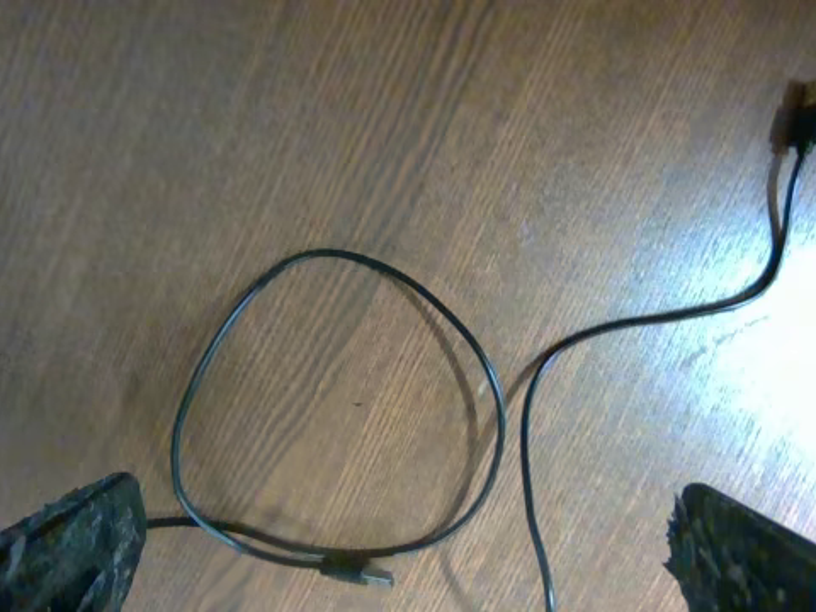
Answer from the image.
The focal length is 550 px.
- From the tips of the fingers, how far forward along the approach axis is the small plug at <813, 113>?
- 17.8 centimetres
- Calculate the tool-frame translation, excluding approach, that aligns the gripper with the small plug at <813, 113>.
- 17.1 centimetres right; 4.8 centimetres up
